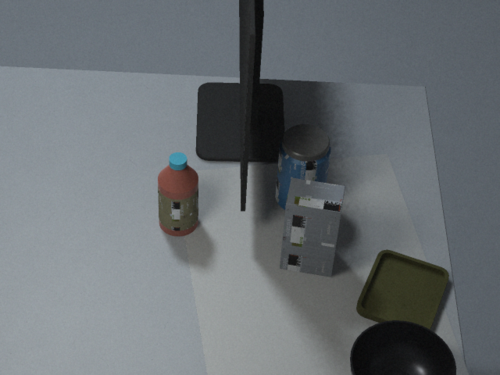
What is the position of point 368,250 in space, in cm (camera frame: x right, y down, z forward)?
(20.6, 10.9, 181.6)

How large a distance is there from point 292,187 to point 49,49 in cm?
179.5

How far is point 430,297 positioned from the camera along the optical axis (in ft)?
5.726

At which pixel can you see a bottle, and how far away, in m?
[178, 197], 1.748 m

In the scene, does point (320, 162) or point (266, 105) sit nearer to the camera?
point (320, 162)

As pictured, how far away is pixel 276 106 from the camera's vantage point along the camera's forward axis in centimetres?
205.6

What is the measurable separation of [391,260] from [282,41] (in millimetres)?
1679

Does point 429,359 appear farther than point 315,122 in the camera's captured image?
No

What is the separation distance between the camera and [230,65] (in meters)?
3.267

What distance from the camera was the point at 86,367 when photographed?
1624mm

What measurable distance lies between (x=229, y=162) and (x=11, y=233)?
0.421 m

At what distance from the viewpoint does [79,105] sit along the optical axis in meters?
2.049

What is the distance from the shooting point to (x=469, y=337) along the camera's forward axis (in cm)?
257.1

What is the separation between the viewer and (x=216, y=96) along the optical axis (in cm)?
206.9

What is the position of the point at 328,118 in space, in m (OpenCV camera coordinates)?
(0.155, -0.136, 2.053)

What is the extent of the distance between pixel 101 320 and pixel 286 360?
0.305m

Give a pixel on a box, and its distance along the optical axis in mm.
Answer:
[311,226], 1689 mm

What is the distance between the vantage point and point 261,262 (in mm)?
1787

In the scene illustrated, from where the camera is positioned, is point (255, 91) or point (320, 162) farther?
point (255, 91)
